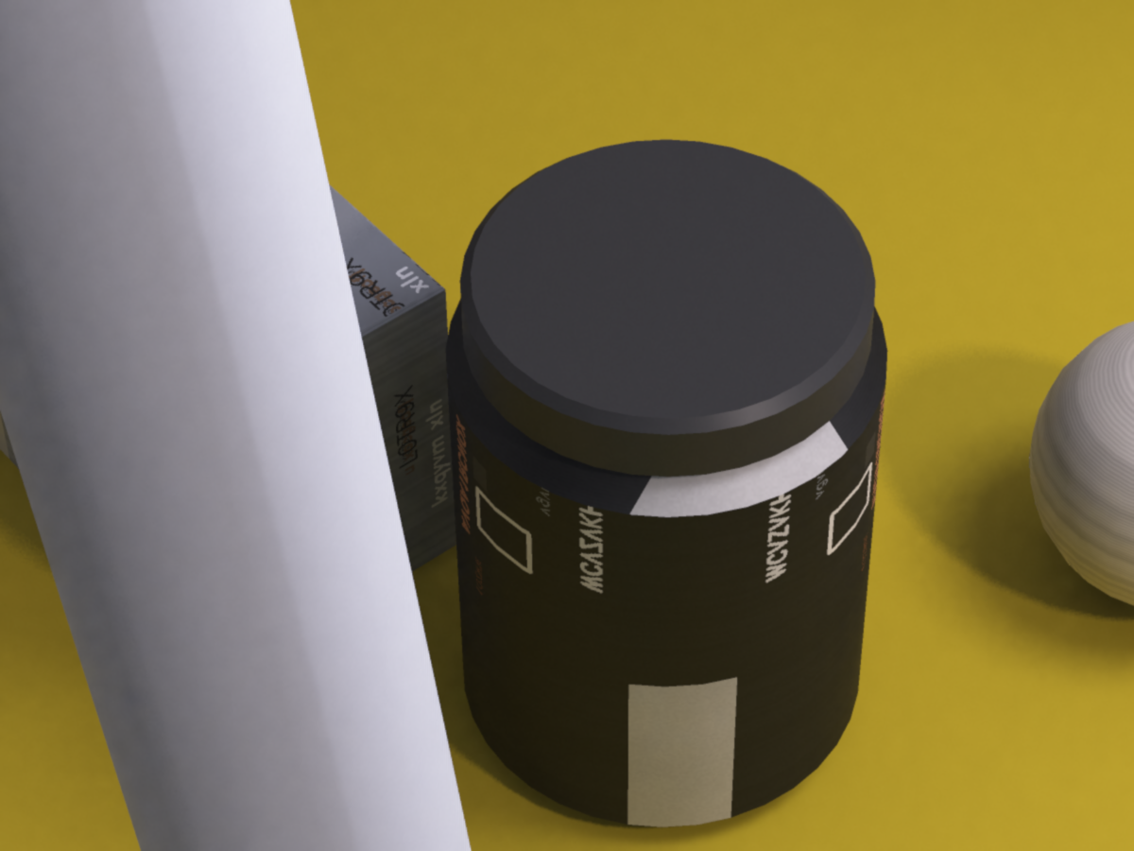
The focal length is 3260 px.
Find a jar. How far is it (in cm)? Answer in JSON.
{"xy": [664, 477], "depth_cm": 57.5}
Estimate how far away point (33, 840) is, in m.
0.651
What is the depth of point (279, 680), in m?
0.363
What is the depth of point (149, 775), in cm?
37.9
